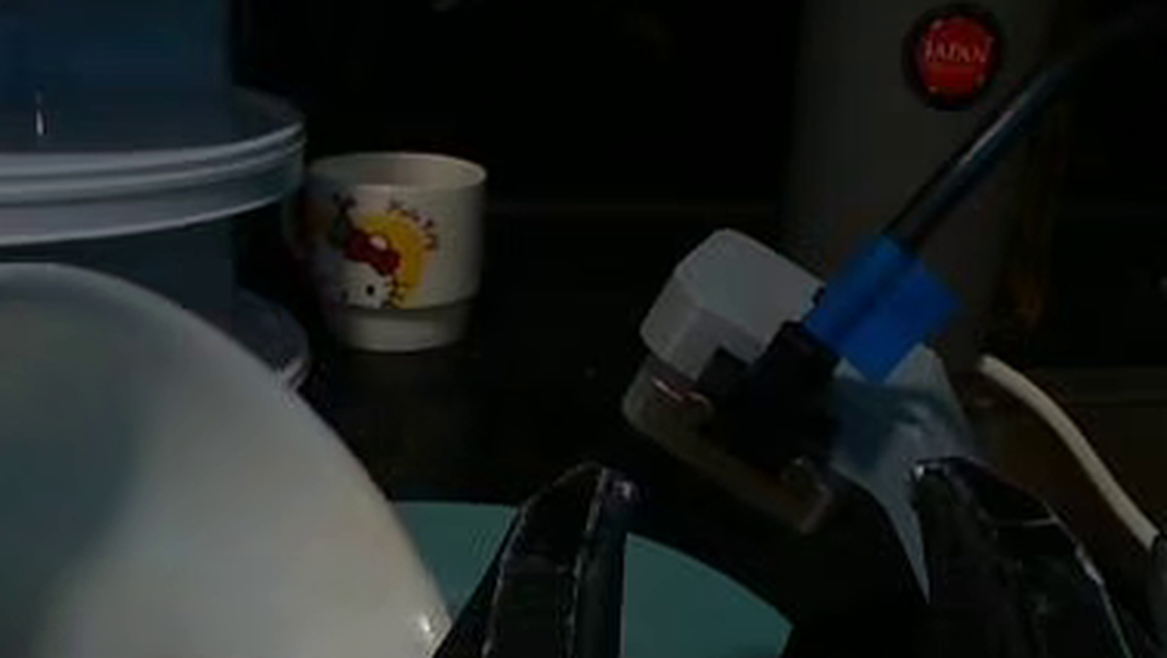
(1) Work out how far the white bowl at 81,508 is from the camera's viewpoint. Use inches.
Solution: Approximately 10.7 inches
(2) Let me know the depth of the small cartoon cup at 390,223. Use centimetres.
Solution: Approximately 57.0 centimetres
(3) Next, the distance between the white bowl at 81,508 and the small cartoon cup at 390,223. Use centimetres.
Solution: Approximately 30.9 centimetres
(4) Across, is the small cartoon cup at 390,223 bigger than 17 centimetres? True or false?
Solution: False
